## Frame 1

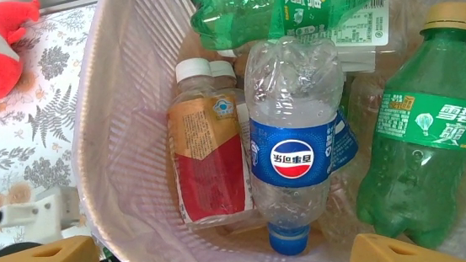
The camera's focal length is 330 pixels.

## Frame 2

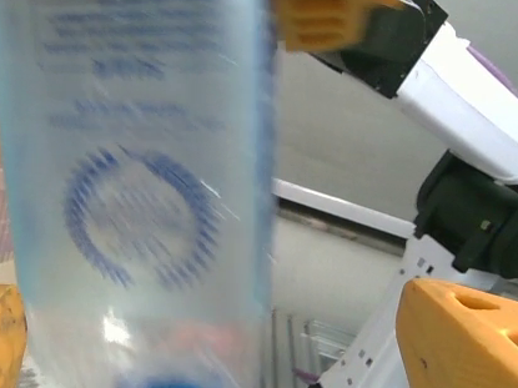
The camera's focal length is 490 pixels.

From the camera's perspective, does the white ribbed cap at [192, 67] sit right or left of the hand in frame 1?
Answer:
Left
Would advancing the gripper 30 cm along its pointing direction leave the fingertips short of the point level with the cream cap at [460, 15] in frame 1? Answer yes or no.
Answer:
No
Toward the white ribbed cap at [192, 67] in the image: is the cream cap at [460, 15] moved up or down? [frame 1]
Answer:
Down
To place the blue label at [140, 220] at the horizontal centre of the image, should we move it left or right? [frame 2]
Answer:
Right
